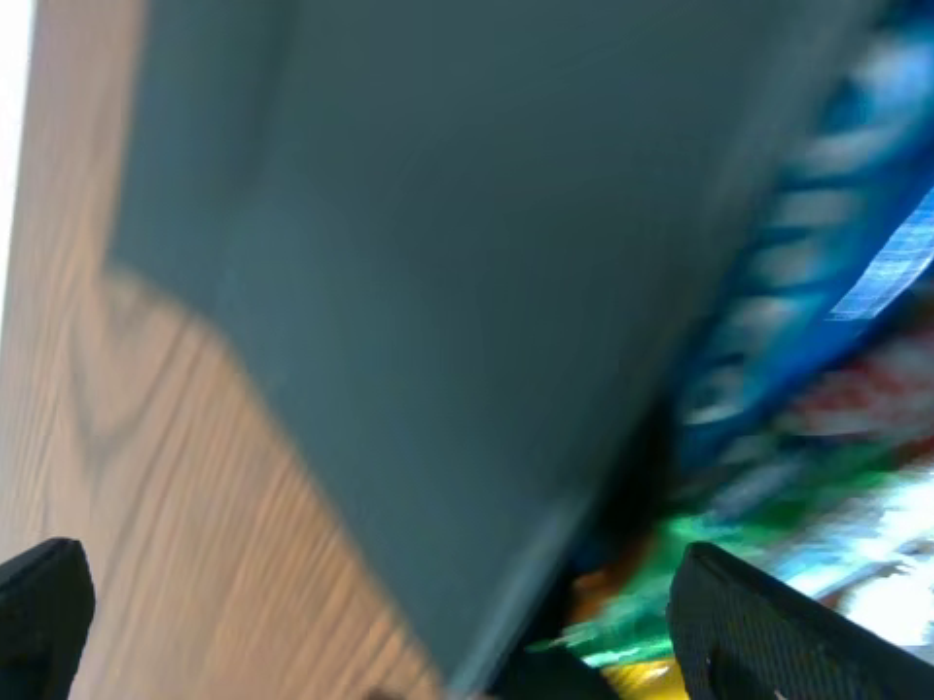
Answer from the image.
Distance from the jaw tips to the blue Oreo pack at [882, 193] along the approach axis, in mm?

about 51mm

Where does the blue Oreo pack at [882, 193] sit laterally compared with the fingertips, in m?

right 0.10m

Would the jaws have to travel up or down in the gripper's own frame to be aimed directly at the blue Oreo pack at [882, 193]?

up

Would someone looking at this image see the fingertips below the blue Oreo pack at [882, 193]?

yes

